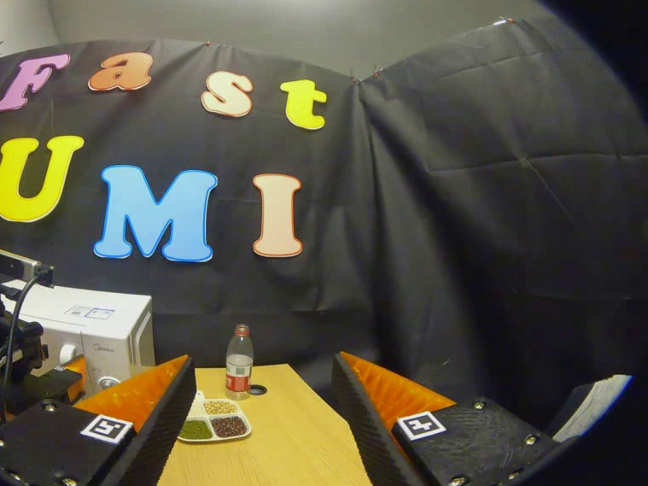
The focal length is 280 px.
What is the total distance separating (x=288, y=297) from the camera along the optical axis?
847 mm

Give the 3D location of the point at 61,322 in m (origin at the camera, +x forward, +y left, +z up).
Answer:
(0.273, 0.416, -0.154)

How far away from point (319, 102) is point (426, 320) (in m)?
0.982

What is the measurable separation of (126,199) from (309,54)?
1.109 metres

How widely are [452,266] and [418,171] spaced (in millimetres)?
367

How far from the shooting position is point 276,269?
32.89 inches

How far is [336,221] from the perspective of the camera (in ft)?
3.105

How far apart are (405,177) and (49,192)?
1.145 m

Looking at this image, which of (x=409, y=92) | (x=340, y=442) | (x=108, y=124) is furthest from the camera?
(x=409, y=92)

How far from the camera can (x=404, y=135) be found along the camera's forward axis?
36.04 inches

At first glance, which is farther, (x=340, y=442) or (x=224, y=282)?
(x=224, y=282)

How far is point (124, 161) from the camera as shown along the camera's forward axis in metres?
0.604

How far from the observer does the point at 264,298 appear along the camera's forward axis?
807 mm

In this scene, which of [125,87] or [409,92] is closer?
[125,87]

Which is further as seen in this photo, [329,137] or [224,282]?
[329,137]

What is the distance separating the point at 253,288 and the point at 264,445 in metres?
0.524

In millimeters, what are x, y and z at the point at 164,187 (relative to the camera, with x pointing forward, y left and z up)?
(673, 449, 186)

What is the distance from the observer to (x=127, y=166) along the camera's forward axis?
61.1 cm

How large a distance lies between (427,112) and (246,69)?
698 millimetres

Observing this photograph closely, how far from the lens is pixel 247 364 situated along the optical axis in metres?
0.536

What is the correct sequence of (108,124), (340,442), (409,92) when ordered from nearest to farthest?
1. (340,442)
2. (108,124)
3. (409,92)

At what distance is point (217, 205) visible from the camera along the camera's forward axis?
75.6cm

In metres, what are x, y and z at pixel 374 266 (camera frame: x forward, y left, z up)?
(0.964, -0.182, -0.091)
